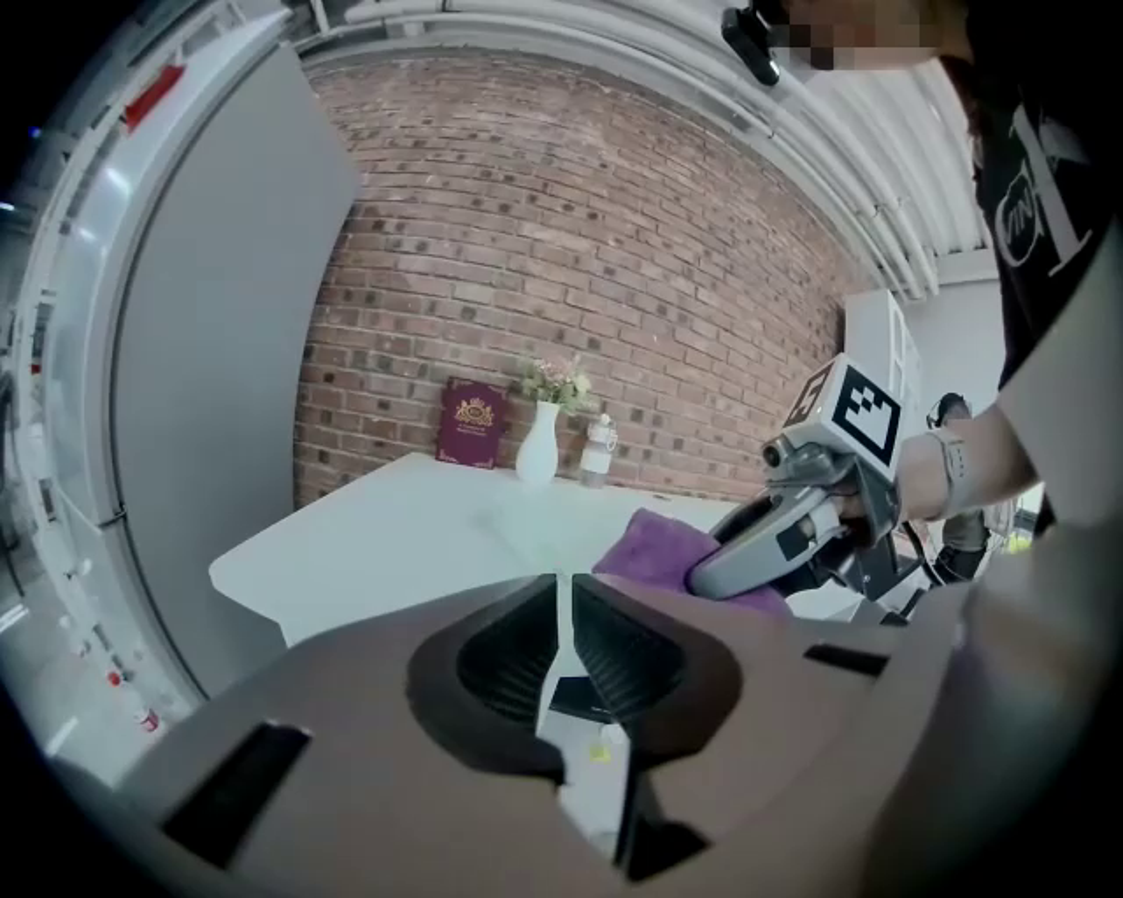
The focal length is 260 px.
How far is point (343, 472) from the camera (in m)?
0.659
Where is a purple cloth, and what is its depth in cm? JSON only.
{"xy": [657, 549], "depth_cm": 17.3}
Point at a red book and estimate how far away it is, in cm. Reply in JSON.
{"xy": [474, 409], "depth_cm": 66.5}
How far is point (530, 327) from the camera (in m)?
0.708
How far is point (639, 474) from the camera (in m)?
0.848
